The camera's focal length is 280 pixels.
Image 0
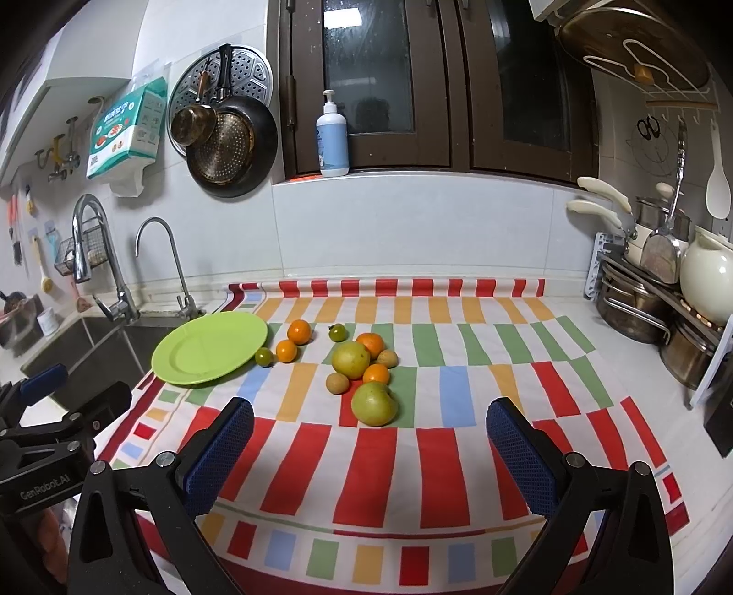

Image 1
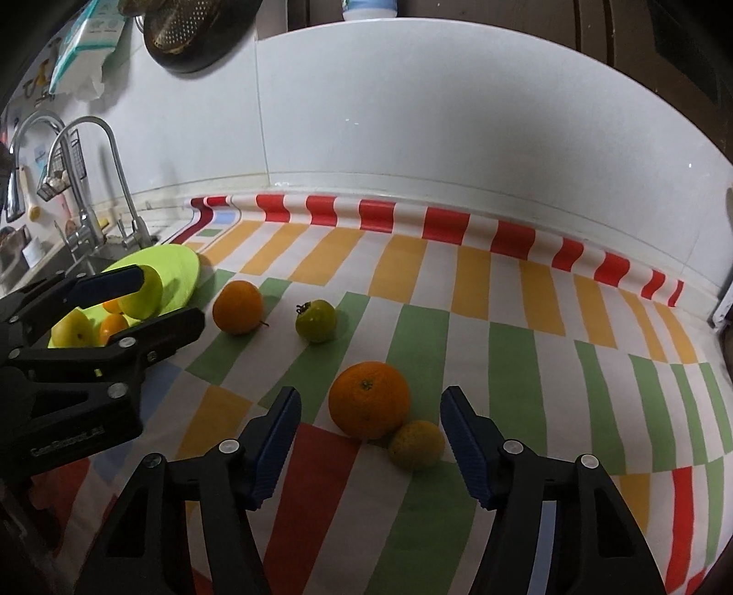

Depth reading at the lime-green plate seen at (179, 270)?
roughly 0.242 meters
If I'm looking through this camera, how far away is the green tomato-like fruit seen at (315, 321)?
roughly 0.179 meters
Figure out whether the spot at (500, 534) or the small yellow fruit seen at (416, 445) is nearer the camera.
the spot at (500, 534)
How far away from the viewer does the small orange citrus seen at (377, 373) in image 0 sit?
roughly 0.340 meters
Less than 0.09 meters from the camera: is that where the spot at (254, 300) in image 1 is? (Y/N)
N
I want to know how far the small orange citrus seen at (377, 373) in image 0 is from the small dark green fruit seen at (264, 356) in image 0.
roughly 0.169 meters
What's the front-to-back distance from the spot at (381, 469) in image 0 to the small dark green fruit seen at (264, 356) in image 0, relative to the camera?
roughly 0.140 meters
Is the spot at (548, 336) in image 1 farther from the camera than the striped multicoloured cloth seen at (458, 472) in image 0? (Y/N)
N
